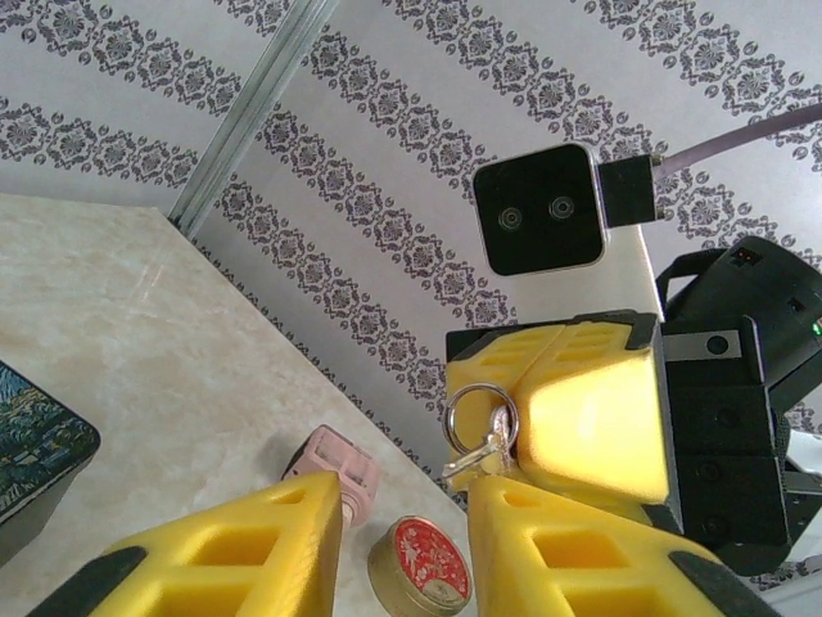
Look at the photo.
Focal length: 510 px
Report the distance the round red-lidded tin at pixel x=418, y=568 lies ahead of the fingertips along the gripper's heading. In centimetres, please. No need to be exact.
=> Looks like 24 centimetres.
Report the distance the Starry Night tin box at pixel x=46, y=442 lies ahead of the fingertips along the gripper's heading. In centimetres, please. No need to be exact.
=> Looks like 15 centimetres.
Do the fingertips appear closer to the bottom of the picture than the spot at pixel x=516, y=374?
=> Yes.
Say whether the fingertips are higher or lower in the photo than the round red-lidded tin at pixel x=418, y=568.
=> In the photo, the fingertips appear higher than the round red-lidded tin at pixel x=418, y=568.
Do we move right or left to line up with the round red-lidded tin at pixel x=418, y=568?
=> From what I can see, right.
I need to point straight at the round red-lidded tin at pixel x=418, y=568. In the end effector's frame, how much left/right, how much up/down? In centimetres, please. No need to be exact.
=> It's 1 centimetre to the right and 34 centimetres down in the gripper's frame.
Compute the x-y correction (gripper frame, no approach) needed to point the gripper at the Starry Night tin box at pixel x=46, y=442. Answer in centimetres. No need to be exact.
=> To center the Starry Night tin box at pixel x=46, y=442 on the tool axis, the gripper moves 20 centimetres to the left and 12 centimetres down.
